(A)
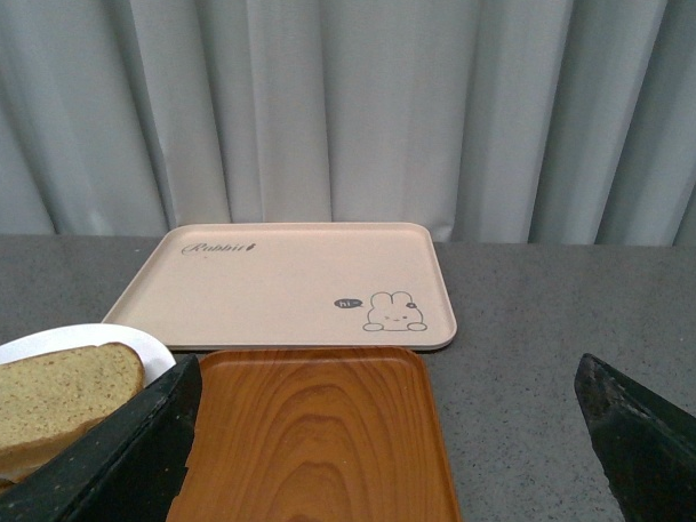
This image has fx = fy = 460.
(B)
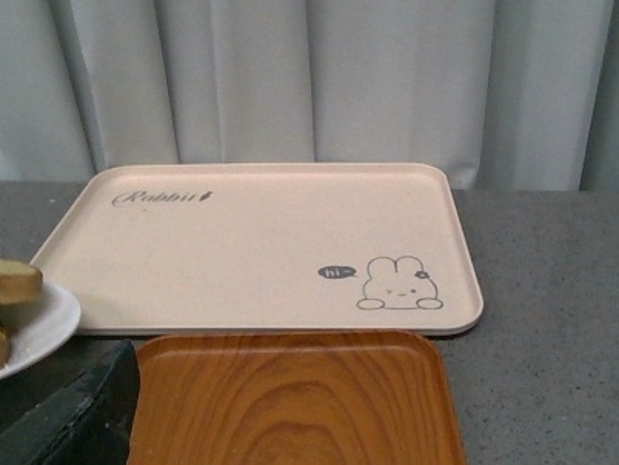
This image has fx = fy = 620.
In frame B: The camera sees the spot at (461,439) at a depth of 37 cm.
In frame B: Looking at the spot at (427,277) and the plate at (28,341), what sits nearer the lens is the plate at (28,341).
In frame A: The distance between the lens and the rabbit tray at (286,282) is 57 cm.
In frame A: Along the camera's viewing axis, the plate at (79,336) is 44 cm out.
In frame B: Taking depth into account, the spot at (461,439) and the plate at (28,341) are 29 cm apart.
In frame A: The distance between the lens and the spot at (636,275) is 58 cm.
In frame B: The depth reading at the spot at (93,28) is 57 cm.
